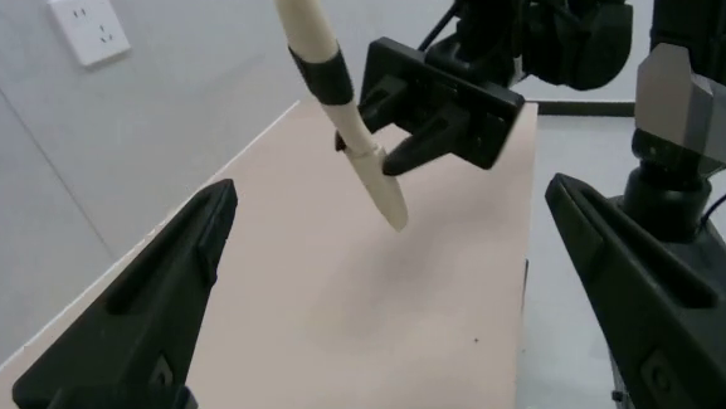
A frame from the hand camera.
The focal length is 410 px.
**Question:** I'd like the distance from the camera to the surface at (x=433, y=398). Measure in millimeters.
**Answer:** 378mm.

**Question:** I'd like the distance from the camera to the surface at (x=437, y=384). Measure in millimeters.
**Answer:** 388mm.

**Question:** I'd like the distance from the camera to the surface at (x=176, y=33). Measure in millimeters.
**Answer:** 611mm.

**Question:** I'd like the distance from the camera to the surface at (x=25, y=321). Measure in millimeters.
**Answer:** 466mm.

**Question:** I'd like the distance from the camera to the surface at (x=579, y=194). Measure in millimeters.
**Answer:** 117mm.

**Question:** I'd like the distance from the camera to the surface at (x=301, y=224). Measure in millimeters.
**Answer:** 628mm.

